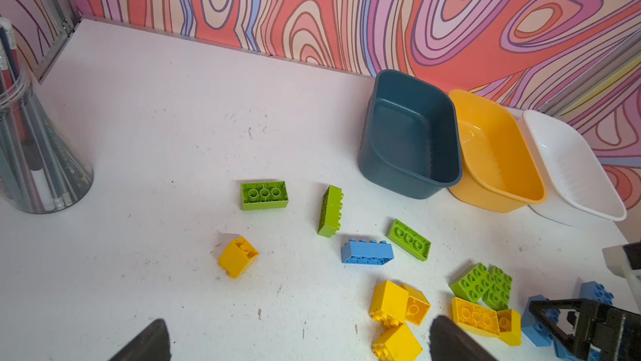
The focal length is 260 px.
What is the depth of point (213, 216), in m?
0.352
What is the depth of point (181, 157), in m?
0.384
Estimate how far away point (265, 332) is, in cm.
30.0
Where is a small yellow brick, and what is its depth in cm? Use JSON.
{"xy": [238, 256], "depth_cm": 30.7}
